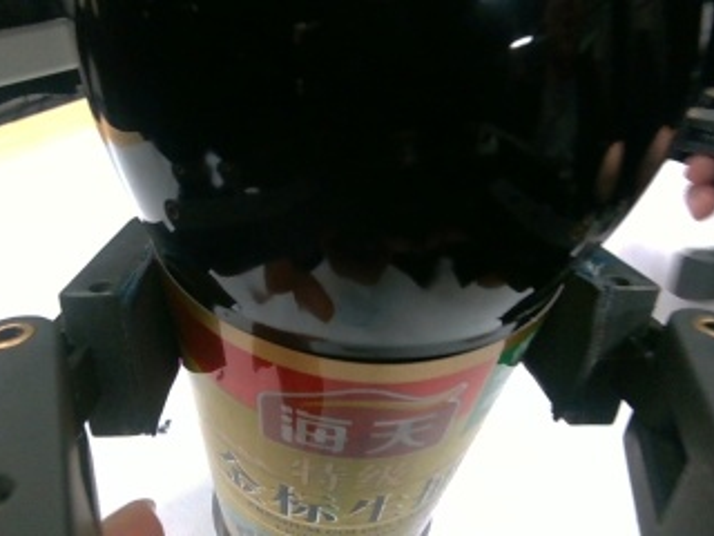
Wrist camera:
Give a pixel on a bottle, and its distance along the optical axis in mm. (344, 168), 49 millimeters
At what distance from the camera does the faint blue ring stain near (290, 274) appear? Faint blue ring stain not visible.
